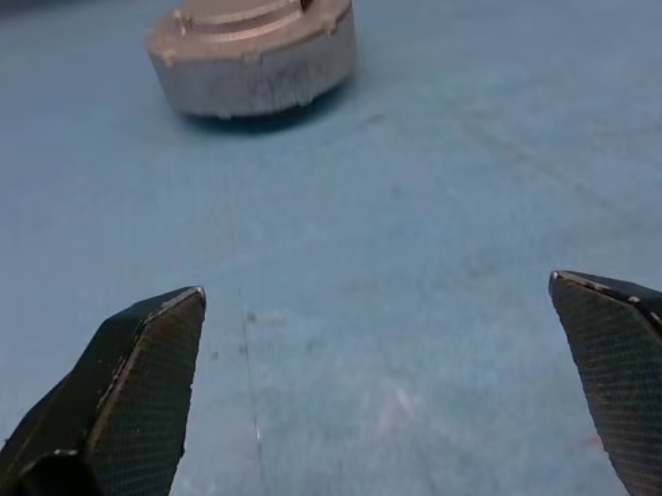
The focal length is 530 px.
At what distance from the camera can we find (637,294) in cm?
8.2

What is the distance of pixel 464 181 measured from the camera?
0.202 m

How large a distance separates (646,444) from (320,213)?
138mm

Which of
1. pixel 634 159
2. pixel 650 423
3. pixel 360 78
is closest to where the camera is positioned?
pixel 650 423

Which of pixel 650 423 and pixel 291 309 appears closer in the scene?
pixel 650 423

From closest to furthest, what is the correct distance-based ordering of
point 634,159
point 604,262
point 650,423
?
point 650,423
point 604,262
point 634,159

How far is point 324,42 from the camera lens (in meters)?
0.244

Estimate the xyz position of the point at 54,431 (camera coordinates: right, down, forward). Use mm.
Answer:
(-32, 22, 63)

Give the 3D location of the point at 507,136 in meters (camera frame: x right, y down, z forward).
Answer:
(0.074, -0.047, 0.220)

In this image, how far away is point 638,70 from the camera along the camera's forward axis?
0.245 m

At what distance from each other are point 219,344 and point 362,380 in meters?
0.045

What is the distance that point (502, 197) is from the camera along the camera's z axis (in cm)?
19.2

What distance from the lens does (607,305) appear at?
3.36 inches

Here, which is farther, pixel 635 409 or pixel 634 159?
pixel 634 159

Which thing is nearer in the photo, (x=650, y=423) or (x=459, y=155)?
(x=650, y=423)

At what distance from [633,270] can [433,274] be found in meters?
0.059

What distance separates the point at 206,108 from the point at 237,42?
35mm

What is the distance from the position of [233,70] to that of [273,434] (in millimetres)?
167

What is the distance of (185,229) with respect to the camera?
203mm

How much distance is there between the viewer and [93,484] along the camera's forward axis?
0.206 feet

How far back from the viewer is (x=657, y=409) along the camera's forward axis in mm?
73

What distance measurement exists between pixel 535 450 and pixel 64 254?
0.567 feet

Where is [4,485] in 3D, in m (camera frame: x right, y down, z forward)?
(-0.036, 0.026, 0.059)
